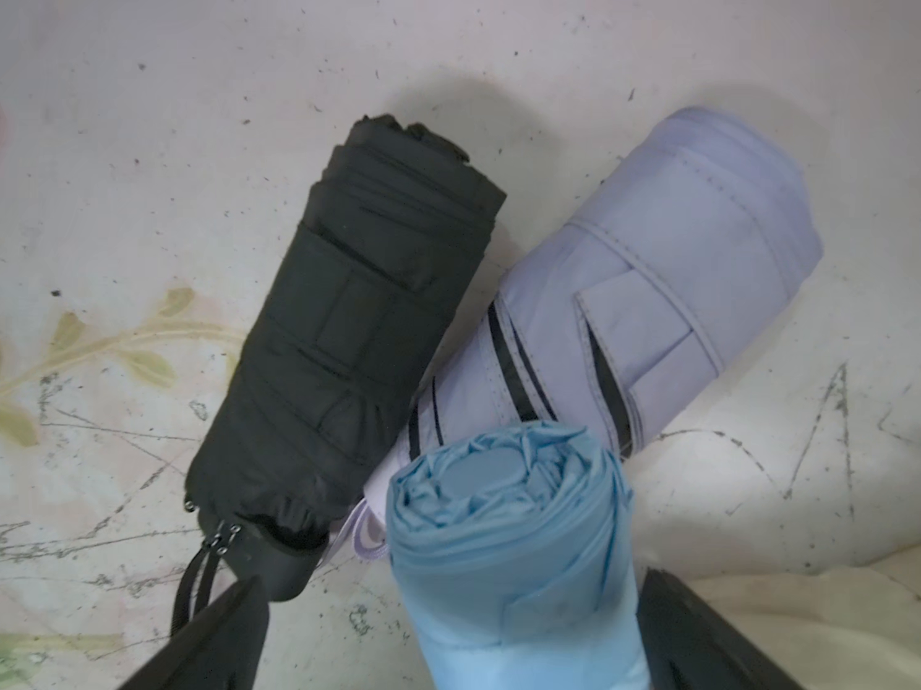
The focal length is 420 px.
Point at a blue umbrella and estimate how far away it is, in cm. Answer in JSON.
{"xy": [514, 577], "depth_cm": 8.7}
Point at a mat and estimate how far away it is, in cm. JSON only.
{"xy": [54, 193], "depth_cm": 18.3}
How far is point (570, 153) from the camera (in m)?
0.154
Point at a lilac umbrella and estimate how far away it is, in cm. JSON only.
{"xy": [664, 256], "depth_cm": 11.6}
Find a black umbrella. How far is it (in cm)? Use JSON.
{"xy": [349, 333], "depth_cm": 12.4}
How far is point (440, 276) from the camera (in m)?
0.123
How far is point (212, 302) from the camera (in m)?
0.178
